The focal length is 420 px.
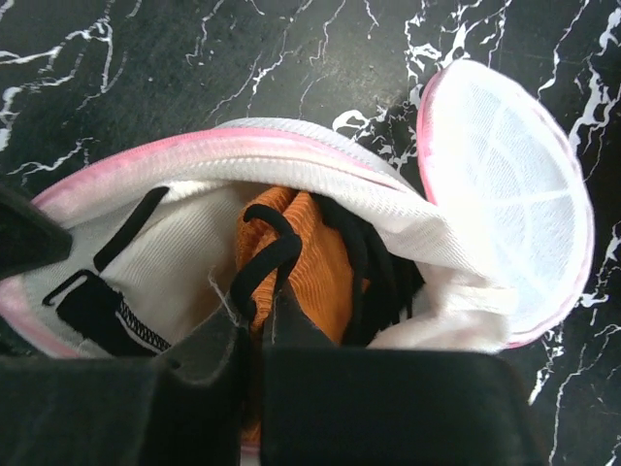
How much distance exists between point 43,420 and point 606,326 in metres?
0.34

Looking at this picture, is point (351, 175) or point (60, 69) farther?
point (60, 69)

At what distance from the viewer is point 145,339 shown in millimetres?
156

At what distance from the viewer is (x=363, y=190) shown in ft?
0.44

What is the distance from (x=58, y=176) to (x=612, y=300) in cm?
35.5

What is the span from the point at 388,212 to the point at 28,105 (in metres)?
0.20

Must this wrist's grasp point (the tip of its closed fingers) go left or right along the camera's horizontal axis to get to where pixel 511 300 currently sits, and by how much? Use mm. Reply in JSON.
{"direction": "right", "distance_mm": 89}

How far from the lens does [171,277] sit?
15.1 cm

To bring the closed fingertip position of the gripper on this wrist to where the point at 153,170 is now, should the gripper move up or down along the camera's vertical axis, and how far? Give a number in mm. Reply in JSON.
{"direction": "up", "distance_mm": 40}

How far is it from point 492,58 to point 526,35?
0.03 meters

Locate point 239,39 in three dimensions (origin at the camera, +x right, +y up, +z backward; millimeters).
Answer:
(-41, 111, -239)

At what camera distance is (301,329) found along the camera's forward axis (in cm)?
9.4

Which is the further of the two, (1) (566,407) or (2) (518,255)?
(1) (566,407)

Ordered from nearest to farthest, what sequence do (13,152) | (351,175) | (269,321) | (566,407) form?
(269,321)
(351,175)
(13,152)
(566,407)

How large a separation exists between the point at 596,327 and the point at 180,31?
32.2 centimetres

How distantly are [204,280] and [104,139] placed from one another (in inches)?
4.82

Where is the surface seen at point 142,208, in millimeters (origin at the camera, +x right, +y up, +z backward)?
(-57, 8, -139)

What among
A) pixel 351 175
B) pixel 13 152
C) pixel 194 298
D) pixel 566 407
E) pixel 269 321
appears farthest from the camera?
pixel 566 407

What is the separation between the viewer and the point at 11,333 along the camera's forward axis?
0.22 meters

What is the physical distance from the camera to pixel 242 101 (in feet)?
0.79

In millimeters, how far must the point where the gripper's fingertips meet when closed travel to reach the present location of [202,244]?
27

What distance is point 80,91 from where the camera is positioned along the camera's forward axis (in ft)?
0.73

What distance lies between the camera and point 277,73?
24.4 centimetres

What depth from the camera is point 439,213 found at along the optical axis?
0.14 metres

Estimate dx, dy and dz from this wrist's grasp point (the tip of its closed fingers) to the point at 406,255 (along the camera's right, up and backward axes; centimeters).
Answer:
(5.0, 1.1, -0.3)

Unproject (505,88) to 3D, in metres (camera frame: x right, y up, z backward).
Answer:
(0.106, 0.079, -0.236)
